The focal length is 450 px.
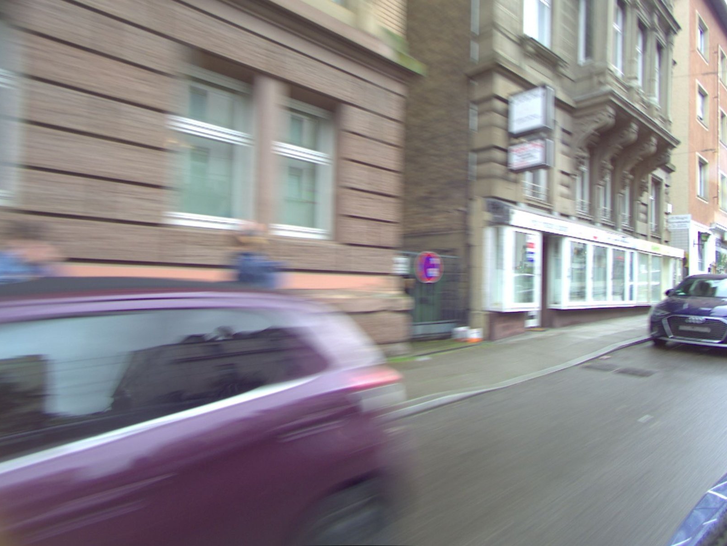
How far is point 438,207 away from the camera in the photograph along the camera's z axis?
10.4 meters

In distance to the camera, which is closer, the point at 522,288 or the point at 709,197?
the point at 522,288

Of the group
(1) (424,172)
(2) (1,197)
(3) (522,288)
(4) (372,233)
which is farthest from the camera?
(1) (424,172)

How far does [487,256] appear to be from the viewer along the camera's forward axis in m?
9.21

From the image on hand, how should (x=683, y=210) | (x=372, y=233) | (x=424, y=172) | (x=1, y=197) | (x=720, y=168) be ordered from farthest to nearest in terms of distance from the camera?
(x=720, y=168)
(x=683, y=210)
(x=424, y=172)
(x=372, y=233)
(x=1, y=197)

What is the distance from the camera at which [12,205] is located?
4018 mm

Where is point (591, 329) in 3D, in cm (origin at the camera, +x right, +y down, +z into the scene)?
(533, 125, 1058)

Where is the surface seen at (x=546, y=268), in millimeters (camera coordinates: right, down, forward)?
(4383, -99, 10810)

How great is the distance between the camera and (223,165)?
5966 millimetres

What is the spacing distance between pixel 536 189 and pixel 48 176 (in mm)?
9559

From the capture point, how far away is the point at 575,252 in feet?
38.0

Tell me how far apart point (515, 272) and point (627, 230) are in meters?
6.33

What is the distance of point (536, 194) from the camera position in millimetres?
10689

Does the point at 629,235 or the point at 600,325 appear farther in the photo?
the point at 629,235

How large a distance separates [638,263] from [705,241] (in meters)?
10.9

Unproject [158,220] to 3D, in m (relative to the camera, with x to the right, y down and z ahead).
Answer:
(-2.20, -0.54, 4.82)

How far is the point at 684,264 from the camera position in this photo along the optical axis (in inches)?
759

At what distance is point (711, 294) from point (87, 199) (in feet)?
34.0

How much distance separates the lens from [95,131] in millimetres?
4433

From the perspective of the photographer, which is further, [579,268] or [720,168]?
[720,168]

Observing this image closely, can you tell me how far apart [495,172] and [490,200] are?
1.88ft

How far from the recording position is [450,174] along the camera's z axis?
10153mm

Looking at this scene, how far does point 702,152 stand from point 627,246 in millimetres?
11128
